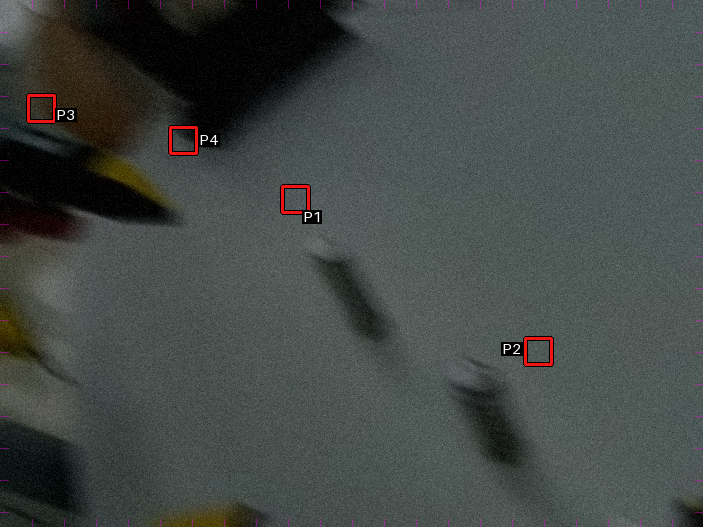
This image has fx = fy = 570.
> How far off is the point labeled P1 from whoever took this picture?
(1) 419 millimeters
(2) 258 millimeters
(1)
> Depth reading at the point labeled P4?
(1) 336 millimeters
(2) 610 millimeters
(2)
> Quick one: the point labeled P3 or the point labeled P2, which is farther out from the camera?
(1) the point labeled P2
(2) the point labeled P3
(2)
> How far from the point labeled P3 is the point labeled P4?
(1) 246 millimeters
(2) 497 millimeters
(1)
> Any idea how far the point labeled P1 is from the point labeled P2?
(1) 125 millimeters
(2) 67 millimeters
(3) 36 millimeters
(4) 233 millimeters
(4)
